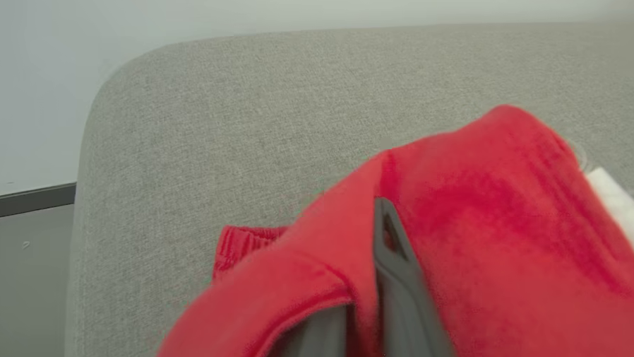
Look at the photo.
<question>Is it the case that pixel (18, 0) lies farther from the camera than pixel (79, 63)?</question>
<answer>Nope</answer>
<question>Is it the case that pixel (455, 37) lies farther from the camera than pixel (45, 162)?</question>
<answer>Nope</answer>
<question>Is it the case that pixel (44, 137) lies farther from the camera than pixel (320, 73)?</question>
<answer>Yep</answer>
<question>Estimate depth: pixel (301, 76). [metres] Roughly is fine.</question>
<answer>0.21</answer>
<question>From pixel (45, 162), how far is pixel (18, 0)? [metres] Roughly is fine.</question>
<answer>0.28</answer>
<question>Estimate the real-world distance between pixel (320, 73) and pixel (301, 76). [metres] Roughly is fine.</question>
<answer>0.01</answer>
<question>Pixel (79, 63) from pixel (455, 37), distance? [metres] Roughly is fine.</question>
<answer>0.43</answer>
